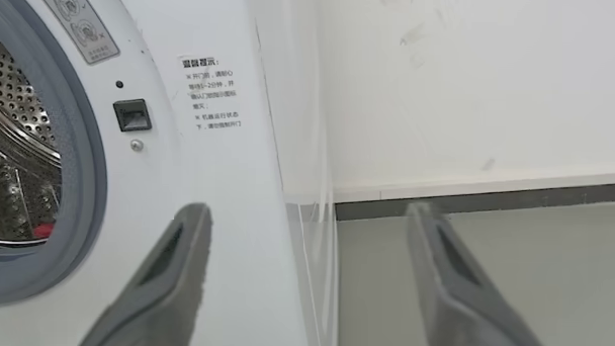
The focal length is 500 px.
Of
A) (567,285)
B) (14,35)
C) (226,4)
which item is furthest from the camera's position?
(567,285)

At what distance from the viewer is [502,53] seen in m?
0.87

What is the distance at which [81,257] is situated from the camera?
16.15 inches

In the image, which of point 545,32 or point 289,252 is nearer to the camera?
point 289,252

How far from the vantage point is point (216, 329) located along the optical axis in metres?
0.41

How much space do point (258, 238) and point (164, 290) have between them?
0.924 ft

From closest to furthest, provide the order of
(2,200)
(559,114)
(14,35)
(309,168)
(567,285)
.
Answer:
(14,35) < (309,168) < (2,200) < (567,285) < (559,114)

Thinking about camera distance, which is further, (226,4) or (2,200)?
(2,200)

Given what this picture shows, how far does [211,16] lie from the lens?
0.29 meters

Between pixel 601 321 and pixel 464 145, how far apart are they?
0.38 meters

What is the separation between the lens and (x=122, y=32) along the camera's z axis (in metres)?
0.32

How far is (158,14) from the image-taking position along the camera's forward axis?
0.29m

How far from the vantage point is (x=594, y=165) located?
95.7cm

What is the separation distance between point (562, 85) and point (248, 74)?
76.5 centimetres

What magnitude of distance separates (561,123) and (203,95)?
2.648ft

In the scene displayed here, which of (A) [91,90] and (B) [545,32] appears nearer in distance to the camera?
(A) [91,90]

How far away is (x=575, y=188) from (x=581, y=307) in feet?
0.97

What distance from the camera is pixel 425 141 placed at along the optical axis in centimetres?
95.9

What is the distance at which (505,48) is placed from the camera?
34.13 inches

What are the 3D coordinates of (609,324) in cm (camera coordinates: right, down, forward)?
(44.2, 22.1, 72.8)

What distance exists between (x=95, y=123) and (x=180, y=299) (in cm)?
30.1

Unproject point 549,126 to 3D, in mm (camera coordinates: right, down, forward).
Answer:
(442, -86, 926)

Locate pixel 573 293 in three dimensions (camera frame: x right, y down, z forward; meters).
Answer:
(0.420, 0.191, 0.792)
